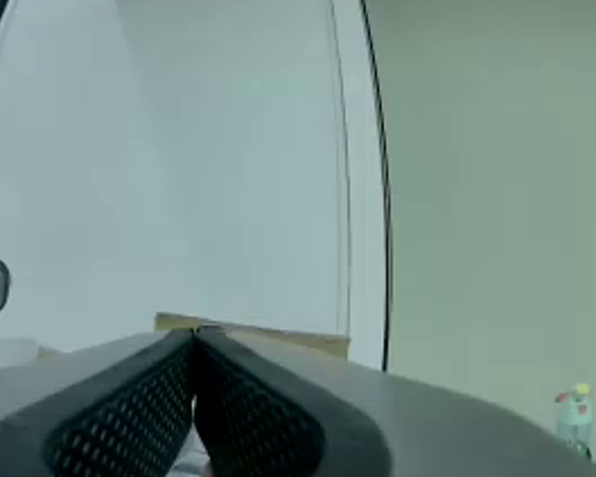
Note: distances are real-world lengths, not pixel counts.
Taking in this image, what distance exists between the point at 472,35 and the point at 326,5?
2.033 ft

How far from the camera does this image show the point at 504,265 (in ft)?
3.73

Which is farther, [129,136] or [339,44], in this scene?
[129,136]

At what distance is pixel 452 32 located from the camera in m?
1.24

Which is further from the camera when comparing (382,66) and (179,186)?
(382,66)

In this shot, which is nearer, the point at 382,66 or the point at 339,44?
the point at 339,44

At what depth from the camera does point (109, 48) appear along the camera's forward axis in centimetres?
130.8

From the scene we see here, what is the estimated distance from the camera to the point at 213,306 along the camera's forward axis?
108.1cm

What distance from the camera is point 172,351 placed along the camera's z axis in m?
0.10

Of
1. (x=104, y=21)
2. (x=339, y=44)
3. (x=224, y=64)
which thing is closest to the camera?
(x=339, y=44)

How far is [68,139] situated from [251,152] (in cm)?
92.0

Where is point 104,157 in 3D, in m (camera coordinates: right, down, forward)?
(-0.796, -0.318, 1.230)

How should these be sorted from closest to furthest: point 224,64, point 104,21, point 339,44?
point 339,44 < point 224,64 < point 104,21

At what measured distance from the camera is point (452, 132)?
1204 millimetres

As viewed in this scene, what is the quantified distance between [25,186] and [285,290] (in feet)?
4.38

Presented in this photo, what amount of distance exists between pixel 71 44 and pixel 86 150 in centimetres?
76.0

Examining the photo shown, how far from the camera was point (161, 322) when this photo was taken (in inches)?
42.87

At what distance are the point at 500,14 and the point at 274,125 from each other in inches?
43.12

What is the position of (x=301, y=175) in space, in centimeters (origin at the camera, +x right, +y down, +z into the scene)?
(1.4, -19.9, 109.0)

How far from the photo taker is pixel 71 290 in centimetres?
117.9

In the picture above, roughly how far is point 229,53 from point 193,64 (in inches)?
6.41

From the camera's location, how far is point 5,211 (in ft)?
4.29

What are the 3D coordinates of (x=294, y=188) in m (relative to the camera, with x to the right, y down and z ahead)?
(-0.008, -0.155, 1.088)
